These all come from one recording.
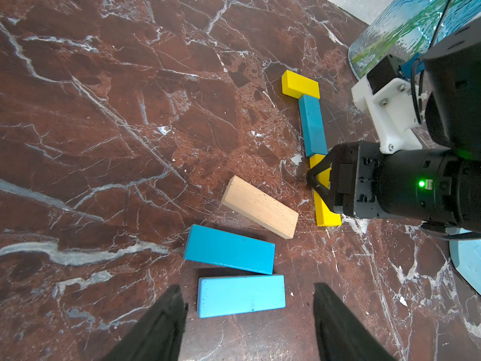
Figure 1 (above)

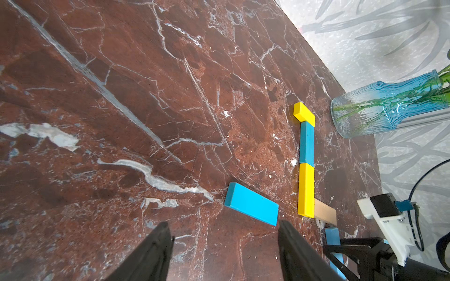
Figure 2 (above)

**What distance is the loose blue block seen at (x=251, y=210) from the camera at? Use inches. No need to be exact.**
8 inches.

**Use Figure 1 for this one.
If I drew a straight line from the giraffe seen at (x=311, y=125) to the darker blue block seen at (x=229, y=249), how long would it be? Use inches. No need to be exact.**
8 inches.

